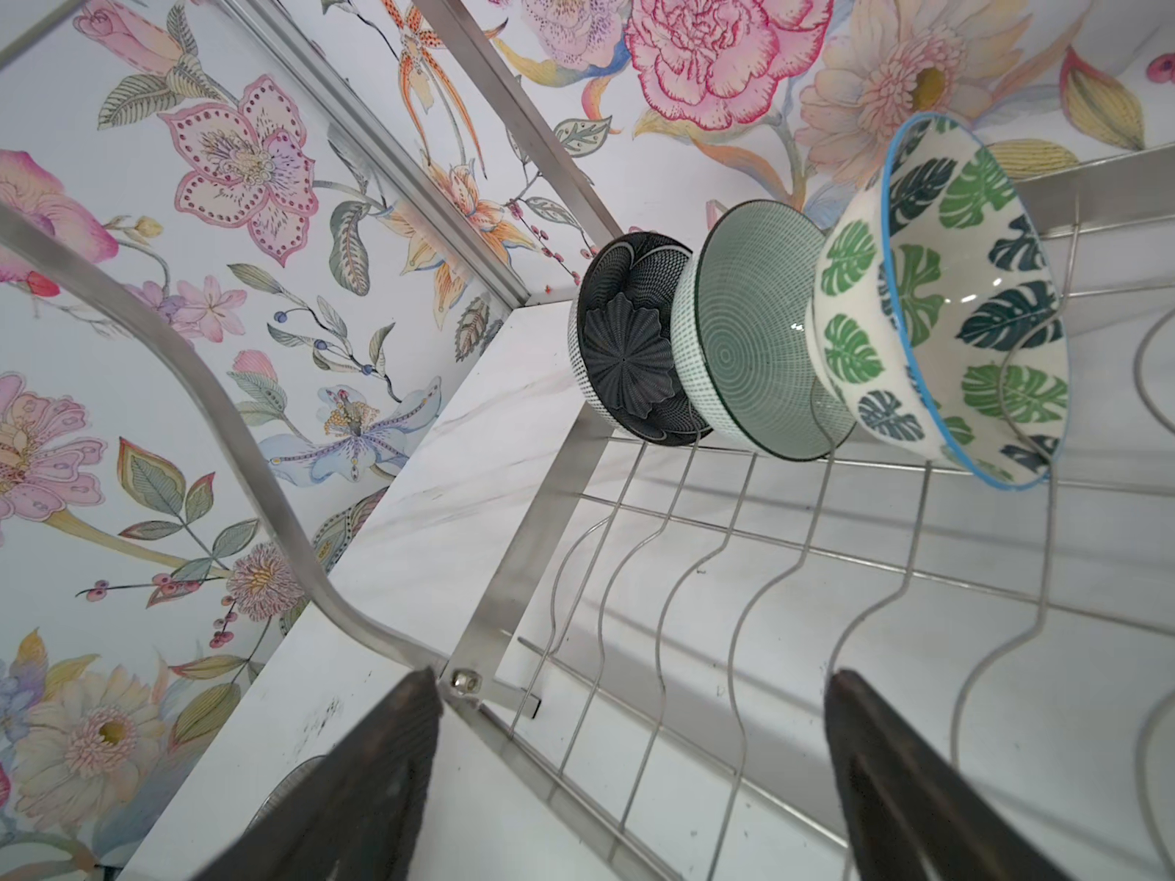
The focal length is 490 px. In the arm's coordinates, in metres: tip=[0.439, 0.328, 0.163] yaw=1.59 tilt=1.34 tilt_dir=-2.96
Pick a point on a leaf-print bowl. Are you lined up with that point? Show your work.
Leaf-print bowl: pixel (934, 236)
Going straight down, the gripper lands at: (847, 832)
Offset right in the picture ≈ 0.118 m
Offset up in the picture ≈ 0.167 m
Picture right, in the arm's axes = (cos(yaw), sin(yaw)) = (cos(1.59), sin(1.59)) = (-0.019, 1.000)
Picture up, in the arm's axes = (-sin(yaw), cos(yaw)) = (-1.000, -0.019)
Move = offset right * picture right + offset up * picture up = 0.118 * (-0.019, 1.000) + 0.167 * (-1.000, -0.019) = (-0.169, 0.115) m
Target = tip + move = (0.439, 0.328) + (-0.169, 0.115) = (0.270, 0.443) m
Length of the move = sqrt((-0.169)^2 + 0.115^2) = 0.204 m
Lined up (within 0.02 m)? 0.204 >= 0.02, so no
